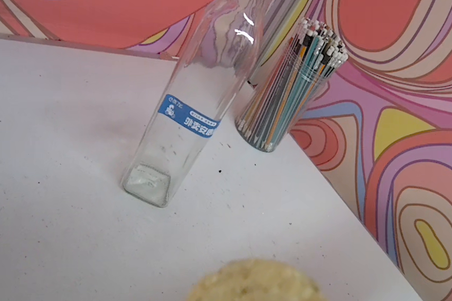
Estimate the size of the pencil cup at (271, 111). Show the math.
Actual size ≈ 14.7 cm
Opposite edges: (247, 141), (309, 65)
Size in pixels = √((309 − 247)² + (141 − 65)²) = 98 px
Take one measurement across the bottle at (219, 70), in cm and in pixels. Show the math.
Actual size ≈ 5.3 cm
Opposite edges: (183, 52), (242, 82)
Size in pixels = √((242 − 183)² + (82 − 52)²) = 66 px
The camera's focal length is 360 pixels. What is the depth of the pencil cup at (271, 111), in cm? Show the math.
Distance = focal length × actual size ÷ size in pixels = 360 × 14.7 ÷ 98 = 54.0 cm
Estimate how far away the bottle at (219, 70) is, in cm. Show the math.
Distance = focal length × actual size ÷ size in pixels = 360 × 5.3 ÷ 66 = 28.9 cm
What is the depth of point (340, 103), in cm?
70.6
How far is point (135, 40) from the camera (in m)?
0.581
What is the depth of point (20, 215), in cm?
29.7
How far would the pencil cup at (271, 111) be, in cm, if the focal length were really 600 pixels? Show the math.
Distance = focal length × actual size ÷ size in pixels = 600 × 14.7 ÷ 98 = 90.0 cm
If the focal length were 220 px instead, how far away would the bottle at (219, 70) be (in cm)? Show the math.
Distance = focal length × actual size ÷ size in pixels = 220 × 5.3 ÷ 66 = 17.7 cm
